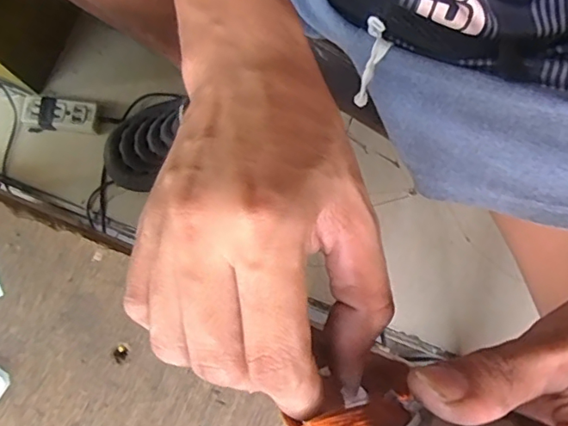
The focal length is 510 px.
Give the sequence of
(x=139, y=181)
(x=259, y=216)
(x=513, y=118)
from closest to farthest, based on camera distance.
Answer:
(x=259, y=216) < (x=513, y=118) < (x=139, y=181)

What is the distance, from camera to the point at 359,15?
1.259 feet

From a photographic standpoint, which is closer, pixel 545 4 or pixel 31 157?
pixel 545 4

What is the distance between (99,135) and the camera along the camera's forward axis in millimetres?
734

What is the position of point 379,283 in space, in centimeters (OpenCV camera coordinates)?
(3.4, 2.5, 19.0)

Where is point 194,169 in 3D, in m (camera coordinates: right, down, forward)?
(-0.031, -0.015, 0.172)

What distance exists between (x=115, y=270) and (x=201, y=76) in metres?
0.10

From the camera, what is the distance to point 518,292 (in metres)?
0.70

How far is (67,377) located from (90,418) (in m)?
0.02

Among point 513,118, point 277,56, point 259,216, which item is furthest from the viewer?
point 513,118

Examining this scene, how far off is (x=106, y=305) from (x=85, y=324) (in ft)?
0.04

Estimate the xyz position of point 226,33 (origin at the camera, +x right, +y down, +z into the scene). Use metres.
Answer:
(-0.025, -0.077, 0.210)

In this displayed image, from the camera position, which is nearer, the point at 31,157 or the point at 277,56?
the point at 277,56

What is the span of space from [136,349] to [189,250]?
0.09 metres

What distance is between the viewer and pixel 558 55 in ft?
1.23

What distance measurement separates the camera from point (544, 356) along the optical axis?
18.5 centimetres

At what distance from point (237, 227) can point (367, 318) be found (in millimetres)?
63

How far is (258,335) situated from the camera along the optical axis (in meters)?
0.16

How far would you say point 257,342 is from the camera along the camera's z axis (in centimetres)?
15.9

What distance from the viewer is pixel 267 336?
0.513ft

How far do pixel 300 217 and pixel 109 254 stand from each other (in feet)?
0.38

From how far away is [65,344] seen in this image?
0.741 feet

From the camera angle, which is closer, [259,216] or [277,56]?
[259,216]
